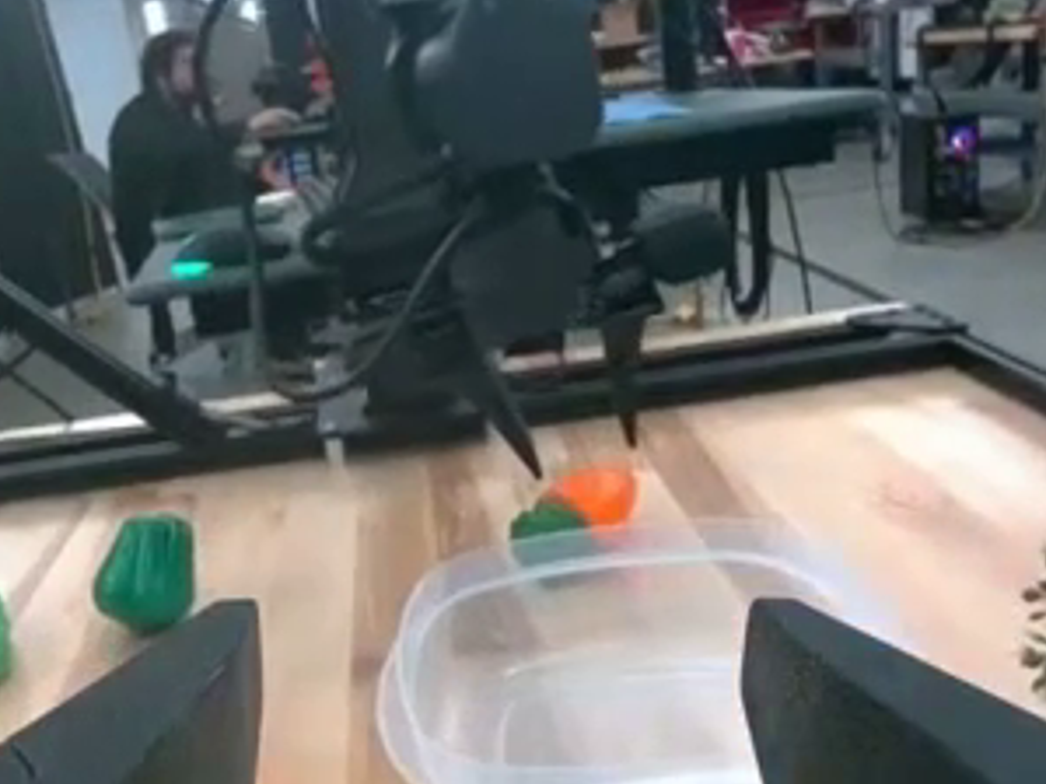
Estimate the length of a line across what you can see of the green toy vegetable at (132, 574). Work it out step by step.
Physical size ~ 4.3 cm
Edge pixels: (99, 574), (190, 574)
Size in the image = 190 - 99 = 91 px
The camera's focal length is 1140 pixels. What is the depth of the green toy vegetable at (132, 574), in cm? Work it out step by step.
Distance from the camera = focal length * physical size / size in the image = 1140 * 4.3 / 91 = 53.9 cm
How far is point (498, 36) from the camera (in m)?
0.415
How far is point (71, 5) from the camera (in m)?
4.321
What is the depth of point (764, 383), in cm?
76.5
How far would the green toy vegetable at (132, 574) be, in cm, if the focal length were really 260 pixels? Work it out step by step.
Distance from the camera = focal length * physical size / size in the image = 260 * 4.3 / 91 = 12.3 cm
